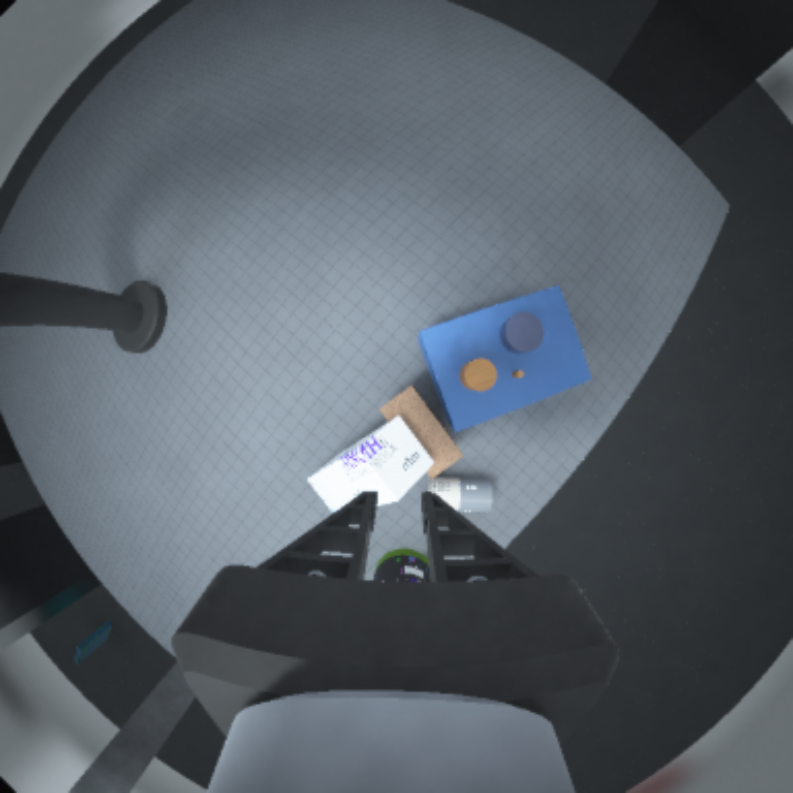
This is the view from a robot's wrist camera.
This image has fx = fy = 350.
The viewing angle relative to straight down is 4 degrees.
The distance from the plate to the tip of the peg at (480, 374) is 2.9 cm.
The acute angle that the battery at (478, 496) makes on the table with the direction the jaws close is 1 degree.
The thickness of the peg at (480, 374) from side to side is 2.3 cm.
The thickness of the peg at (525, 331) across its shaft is 3.0 cm.
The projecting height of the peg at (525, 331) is 1.8 cm.
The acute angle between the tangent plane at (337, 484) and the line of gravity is 44 degrees.
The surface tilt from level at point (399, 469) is 44 degrees.
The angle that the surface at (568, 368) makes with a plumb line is 90 degrees.
